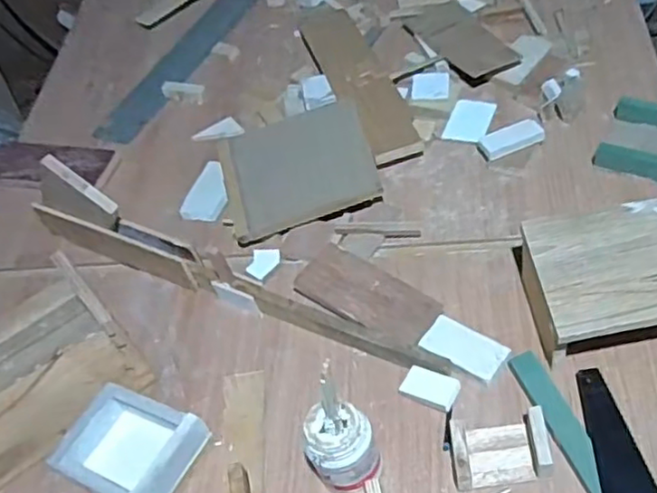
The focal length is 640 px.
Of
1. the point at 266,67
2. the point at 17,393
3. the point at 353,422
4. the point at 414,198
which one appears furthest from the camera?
the point at 266,67

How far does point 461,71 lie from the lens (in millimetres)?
1209

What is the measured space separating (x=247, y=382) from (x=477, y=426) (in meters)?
0.32

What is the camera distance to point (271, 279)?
3.264ft

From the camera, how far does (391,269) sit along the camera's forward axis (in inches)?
38.50

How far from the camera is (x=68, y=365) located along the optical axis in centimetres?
96.8

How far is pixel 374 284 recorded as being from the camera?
94.2 centimetres

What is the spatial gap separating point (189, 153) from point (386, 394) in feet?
2.00

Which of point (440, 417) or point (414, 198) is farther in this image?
point (414, 198)

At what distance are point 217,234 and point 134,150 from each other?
0.901 ft

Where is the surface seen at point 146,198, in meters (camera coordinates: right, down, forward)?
(-0.292, -0.068, 1.165)

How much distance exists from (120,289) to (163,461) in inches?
13.83

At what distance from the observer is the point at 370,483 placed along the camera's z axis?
2.313 feet

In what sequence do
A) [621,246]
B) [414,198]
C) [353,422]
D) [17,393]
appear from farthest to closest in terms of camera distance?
[414,198], [17,393], [621,246], [353,422]

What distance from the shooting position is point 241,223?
105.7cm

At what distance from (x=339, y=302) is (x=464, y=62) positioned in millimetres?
561

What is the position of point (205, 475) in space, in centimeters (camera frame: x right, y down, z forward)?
(-15.1, 29.6, 81.6)

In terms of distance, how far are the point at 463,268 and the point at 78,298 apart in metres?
0.55

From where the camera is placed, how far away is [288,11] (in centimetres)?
146.7

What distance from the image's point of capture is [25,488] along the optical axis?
852 millimetres

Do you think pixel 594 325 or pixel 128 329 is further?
pixel 128 329

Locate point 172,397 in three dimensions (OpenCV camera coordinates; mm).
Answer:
(-208, 215, 909)

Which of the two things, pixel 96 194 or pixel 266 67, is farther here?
pixel 266 67
